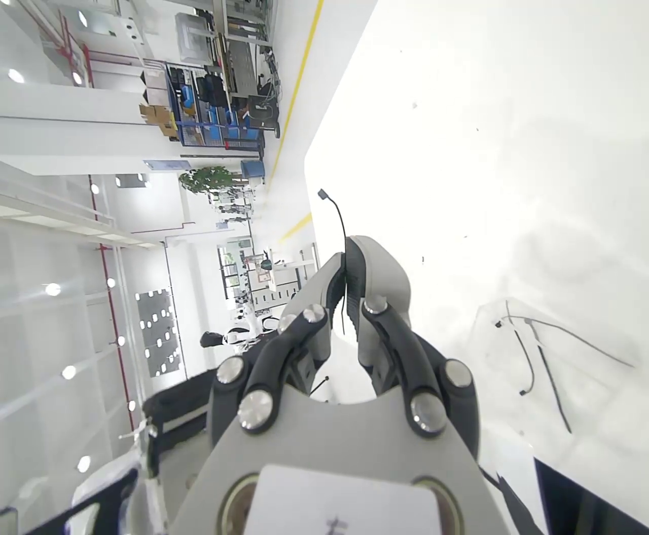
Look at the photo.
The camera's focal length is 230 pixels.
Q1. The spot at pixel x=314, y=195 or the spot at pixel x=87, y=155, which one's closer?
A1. It looks like the spot at pixel x=314, y=195 is nearer.

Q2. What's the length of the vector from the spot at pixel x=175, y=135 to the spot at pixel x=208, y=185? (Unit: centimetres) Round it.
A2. Best guess: 123 centimeters.

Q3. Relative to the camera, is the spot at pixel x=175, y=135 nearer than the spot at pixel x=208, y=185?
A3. Yes.

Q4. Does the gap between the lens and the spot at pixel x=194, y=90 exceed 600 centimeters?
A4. No.

